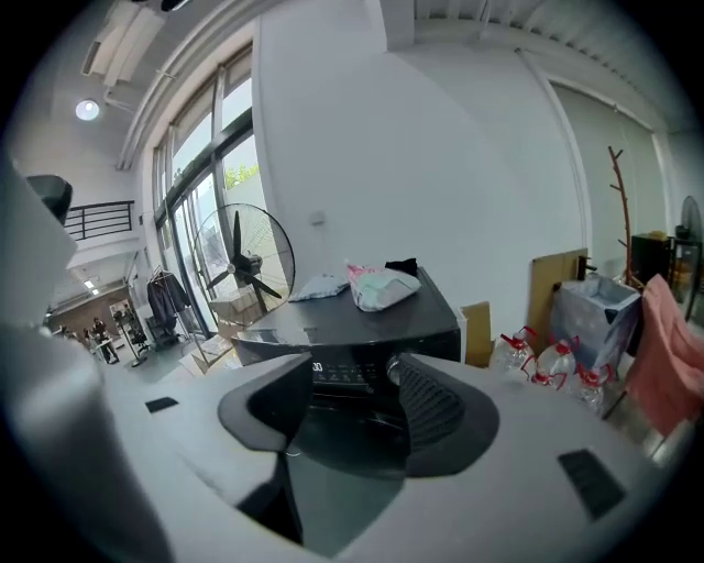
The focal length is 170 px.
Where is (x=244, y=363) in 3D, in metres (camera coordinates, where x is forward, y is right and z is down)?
(0.450, -0.354, 0.283)

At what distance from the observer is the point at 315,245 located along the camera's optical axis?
49.29 inches

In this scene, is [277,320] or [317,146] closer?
[277,320]

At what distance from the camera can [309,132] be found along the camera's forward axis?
1002mm

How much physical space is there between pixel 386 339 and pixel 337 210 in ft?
3.394

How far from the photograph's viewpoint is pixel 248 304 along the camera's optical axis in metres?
1.475

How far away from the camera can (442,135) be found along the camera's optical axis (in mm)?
806

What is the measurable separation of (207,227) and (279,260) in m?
1.856

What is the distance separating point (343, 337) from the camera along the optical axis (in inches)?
13.77

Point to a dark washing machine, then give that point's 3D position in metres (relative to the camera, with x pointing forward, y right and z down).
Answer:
(362, 317), at (0.422, 0.024, 0.105)

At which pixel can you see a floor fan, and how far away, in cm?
(244, 264), 102.4 cm

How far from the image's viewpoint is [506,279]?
949 millimetres

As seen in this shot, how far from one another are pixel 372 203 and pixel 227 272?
112.8 centimetres

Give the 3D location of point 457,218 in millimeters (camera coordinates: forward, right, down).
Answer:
(947, 675, -382)

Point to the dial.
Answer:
[393,371]

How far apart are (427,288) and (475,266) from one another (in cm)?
79.3

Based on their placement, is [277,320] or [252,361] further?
[277,320]

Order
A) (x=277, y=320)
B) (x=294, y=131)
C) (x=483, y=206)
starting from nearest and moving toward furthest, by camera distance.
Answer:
(x=277, y=320)
(x=483, y=206)
(x=294, y=131)

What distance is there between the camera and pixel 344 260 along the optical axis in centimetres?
122.5

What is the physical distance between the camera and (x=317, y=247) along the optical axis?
1254mm
